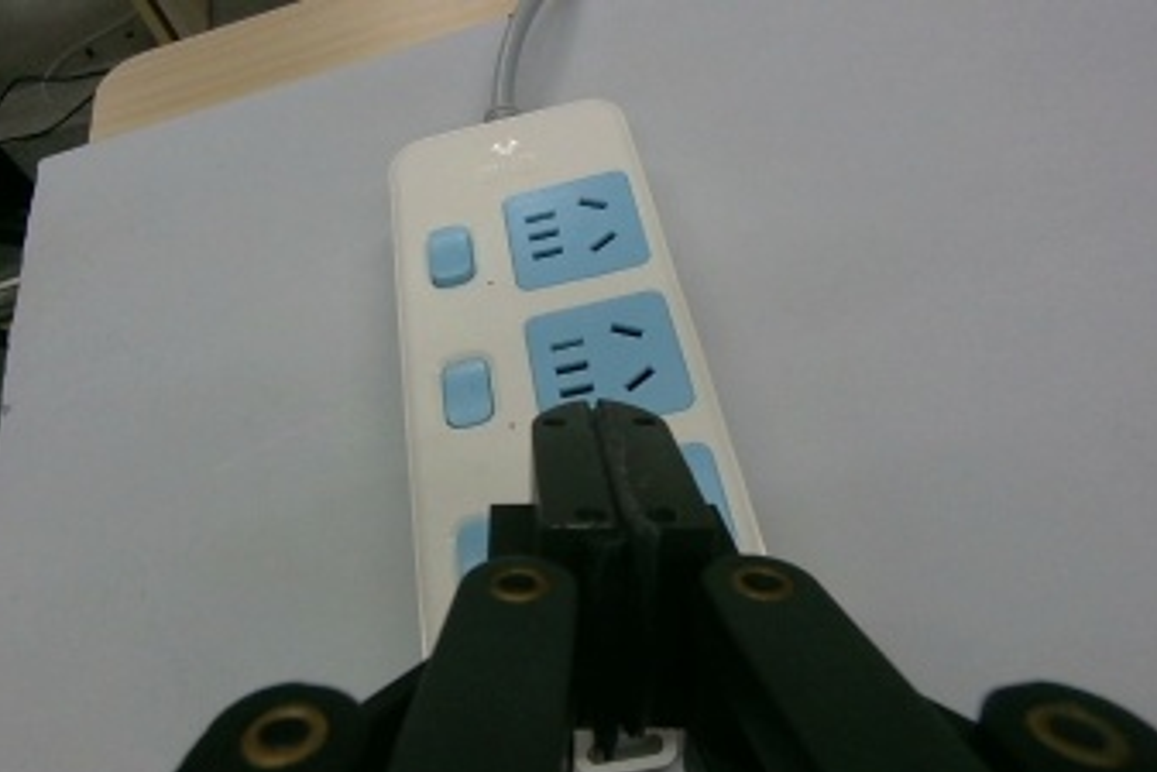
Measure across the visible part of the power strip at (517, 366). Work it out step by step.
Actual size ~ 6.9 cm
Edges: (406, 400), (689, 316)
Apparent size = sqrt((689 - 406)**2 + (400 - 316)**2) = 295 px
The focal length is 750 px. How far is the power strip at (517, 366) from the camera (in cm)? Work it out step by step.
Depth = focal length * actual size / apparent size = 750 * 6.9 / 295 = 17.5 cm
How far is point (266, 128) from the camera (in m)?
0.285
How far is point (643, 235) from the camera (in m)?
0.188
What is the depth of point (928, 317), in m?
0.196
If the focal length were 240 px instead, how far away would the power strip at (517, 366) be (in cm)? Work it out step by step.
Depth = focal length * actual size / apparent size = 240 * 6.9 / 295 = 5.6 cm
